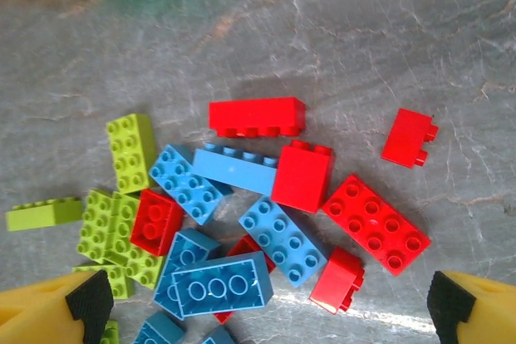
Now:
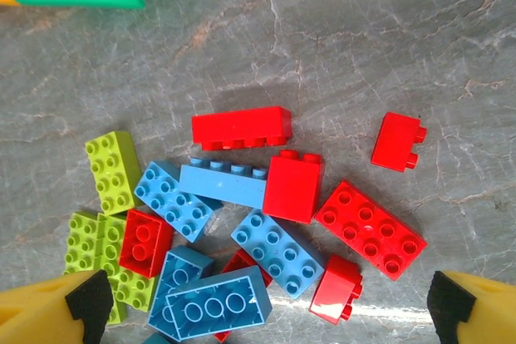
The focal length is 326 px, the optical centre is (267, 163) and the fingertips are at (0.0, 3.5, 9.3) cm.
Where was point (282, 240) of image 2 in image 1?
[288, 229]
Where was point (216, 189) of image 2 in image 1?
[227, 173]
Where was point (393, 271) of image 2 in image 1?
[395, 266]
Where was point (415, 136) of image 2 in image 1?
[425, 133]
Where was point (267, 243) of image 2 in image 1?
[273, 231]
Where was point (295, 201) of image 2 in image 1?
[303, 191]
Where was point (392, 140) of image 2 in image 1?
[403, 135]
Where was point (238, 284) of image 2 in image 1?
[241, 267]
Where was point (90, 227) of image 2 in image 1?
[106, 204]
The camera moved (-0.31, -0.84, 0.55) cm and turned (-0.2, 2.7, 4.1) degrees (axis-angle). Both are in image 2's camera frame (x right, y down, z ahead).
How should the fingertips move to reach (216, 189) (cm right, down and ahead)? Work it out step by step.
In image 1: (227, 173)
Lens distortion: small, but the point shifts too little to triangulate reliably
Depth by eye ≈ 22.1 cm
Right of the camera = (x - centre x) * depth / focal length = (216 - 267) * 22.1 / 326 = -3.5 cm
Down from the camera = (y - centre y) * depth / focal length = (189 - 163) * 22.1 / 326 = 1.8 cm
Offset = (right, down, depth) - fingertips = (-3.5, 1.8, 22.1) - (0.0, 3.5, 9.3) = (-3.5, -1.7, 12.8) cm
If I closed now, would that point be between the fingertips? no
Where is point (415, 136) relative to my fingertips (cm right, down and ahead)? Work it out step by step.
In image 1: (425, 133)
Lens distortion: small
Without the rotation = (425, 133) rotated by (0.2, -2.7, -4.1) degrees = (404, 122)
Parallax in y = 122 - 136 = -14 px
Pixels from centre = 122 - 163 = -41 px
Depth = (focal length * move down - pixels from centre * move ahead) / parallax = (326 * (-0.84) - (-41) * 0.55) / (-14) = (-273.84 - (-22.55)) / (-14) = -251.29 / (-14) = 17.9 cm
Right of the camera = (x - centre x) * depth / focal length = (415 - 267) * 17.9 / 326 = 8.1 cm
Down from the camera = (y - centre y) * depth / focal length = (136 - 163) * 17.9 / 326 = -1.5 cm
Offset = (right, down, depth) - fingertips = (8.1, -1.5, 17.9) - (0.0, 3.5, 9.3) = (8.1, -5.0, 8.6) cm
If I closed now, would that point be between the fingertips? no
